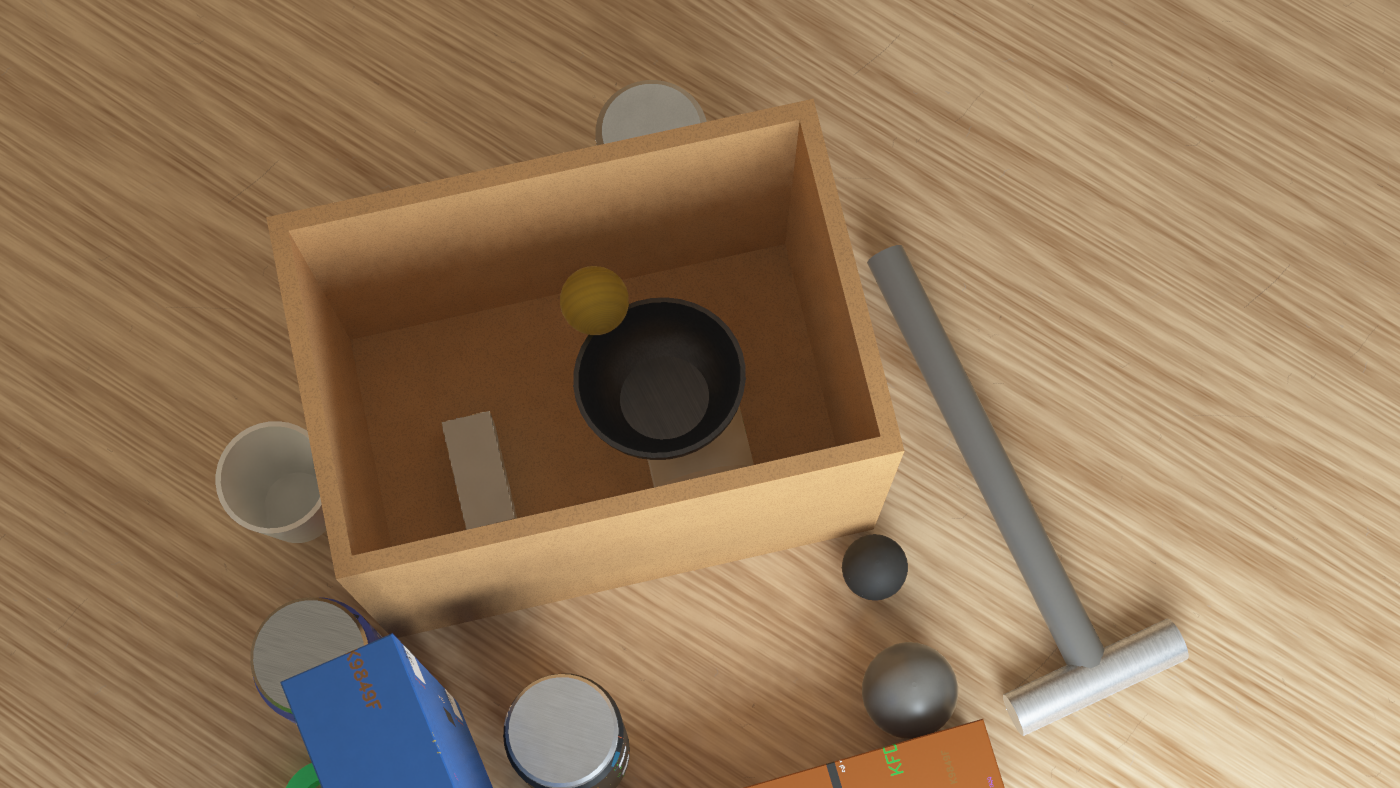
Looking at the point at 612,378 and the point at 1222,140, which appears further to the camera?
the point at 1222,140

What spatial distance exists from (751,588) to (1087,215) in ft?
1.054

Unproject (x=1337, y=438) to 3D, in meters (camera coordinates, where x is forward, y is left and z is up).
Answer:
(1.397, -0.395, -0.028)

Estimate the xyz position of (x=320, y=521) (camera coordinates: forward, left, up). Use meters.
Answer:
(1.339, 0.225, -0.076)

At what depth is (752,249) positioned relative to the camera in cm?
142.0

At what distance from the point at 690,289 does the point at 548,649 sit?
0.242 metres

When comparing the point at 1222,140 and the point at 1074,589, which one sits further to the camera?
the point at 1222,140

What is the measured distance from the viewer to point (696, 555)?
1329 millimetres

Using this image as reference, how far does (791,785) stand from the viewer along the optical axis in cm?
128.0

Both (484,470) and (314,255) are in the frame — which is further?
(484,470)

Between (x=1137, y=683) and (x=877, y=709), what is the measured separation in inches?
6.59

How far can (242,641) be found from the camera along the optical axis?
1.367 meters

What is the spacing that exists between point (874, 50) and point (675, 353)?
10.43 inches

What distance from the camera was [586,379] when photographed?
4.319ft

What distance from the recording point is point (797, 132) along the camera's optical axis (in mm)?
1233

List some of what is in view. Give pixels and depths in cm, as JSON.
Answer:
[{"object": "hammer", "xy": [1020, 526], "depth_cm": 135.8}, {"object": "bowl", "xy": [660, 379], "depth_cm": 133.6}]

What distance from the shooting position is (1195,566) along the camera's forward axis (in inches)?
54.23

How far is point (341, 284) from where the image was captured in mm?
1304
